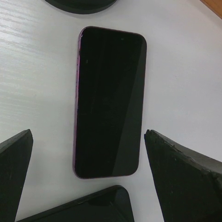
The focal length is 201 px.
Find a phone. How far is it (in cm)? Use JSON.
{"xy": [108, 101], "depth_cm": 19.8}
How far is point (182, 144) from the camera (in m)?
0.238
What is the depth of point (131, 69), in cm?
20.3
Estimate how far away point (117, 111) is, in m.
0.201
